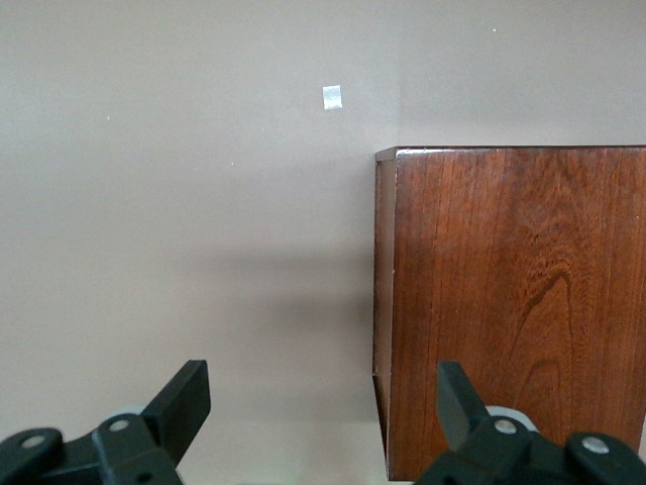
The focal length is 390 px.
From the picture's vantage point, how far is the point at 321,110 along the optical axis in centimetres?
53.6

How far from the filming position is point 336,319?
59.8cm

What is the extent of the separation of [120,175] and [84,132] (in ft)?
0.248

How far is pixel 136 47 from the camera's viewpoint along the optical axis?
52.6 centimetres

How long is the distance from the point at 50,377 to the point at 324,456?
1.531 ft

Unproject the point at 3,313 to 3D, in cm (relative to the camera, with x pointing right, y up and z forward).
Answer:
(-50.9, -10.5, 61.2)

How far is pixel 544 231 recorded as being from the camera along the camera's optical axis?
1.155ft

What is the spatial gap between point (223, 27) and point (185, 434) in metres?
0.531

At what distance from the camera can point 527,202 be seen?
34.7cm

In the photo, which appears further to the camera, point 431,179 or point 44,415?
point 44,415

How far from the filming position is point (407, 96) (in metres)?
0.529

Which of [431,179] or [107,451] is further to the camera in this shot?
[431,179]

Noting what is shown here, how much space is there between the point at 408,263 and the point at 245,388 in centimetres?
39.7

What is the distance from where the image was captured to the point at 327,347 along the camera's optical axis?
60.7 centimetres

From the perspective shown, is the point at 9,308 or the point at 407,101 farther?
the point at 9,308

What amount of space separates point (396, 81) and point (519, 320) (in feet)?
1.128

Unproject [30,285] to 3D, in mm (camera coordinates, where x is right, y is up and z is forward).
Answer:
(-458, -60, 601)

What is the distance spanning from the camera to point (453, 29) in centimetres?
51.0

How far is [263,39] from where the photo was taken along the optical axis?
519mm

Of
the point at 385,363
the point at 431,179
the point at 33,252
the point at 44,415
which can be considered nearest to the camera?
the point at 431,179

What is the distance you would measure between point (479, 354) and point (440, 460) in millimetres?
321

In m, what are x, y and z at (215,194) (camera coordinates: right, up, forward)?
(-0.160, 0.076, 0.564)

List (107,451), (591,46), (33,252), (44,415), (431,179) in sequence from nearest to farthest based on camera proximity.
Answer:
(107,451) < (431,179) < (591,46) < (33,252) < (44,415)
